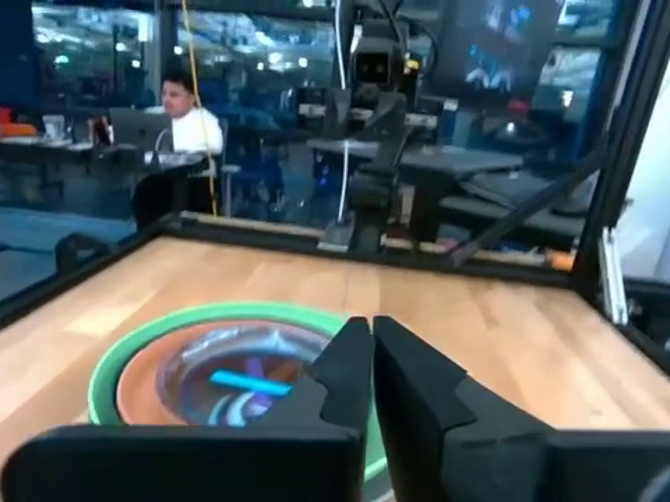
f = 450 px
1. Give the depth of the table located at (489,335) relative to the camera. Reply in plain English.
Looks like 55.4 centimetres.
2. At what distance from the camera does the point at (328,227) appear? Reply in plain English.
I'd say 84.8 centimetres.
3. Give the pixel coordinates of any plates.
(224,384)
4. depth of the point at (378,267)
Reply in plain English.
It's roughly 74.8 centimetres from the lens.
